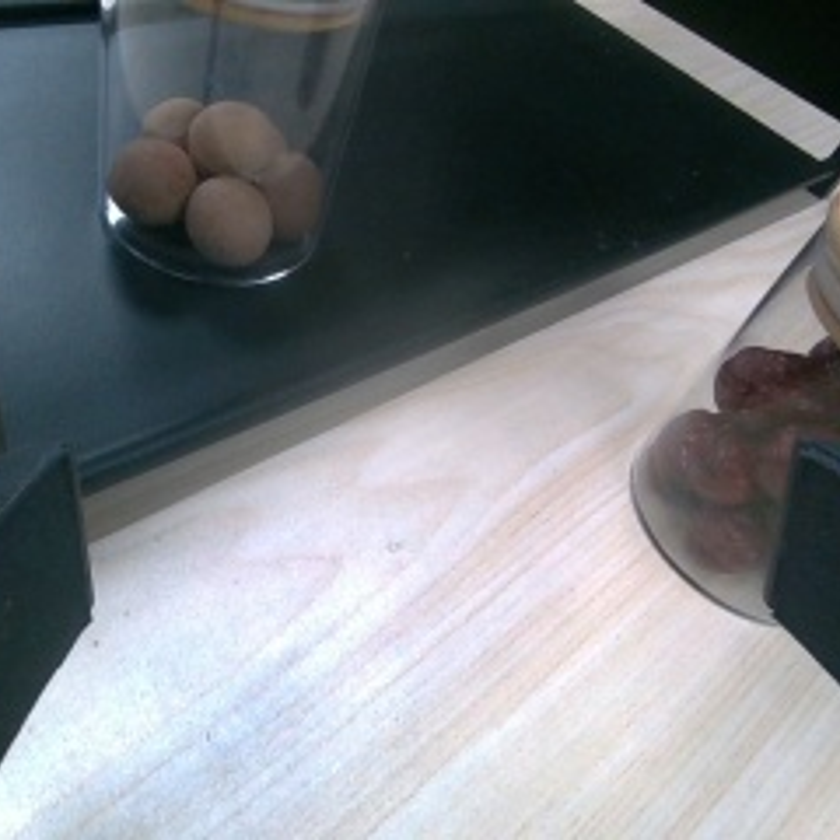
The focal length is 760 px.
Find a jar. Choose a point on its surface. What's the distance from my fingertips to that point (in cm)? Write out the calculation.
Where the fingertips would meet: pixel (418, 470), depth ≈ 11.4 cm
Jar: pixel (232, 75), depth ≈ 16.4 cm
Forward = object depth - fingertip depth = 16.4 - 11.4 = 5.0 cm
Right of the fingertips ≈ -3.6 cm
Down from the fingertips ≈ -8.2 cm
Distance = √(forward² + right² + down²) = √(5.0² + (-3.6)² + (-8.2)²) = 10.3 cm
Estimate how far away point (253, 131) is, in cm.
17.7
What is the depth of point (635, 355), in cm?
24.9
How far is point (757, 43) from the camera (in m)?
0.465
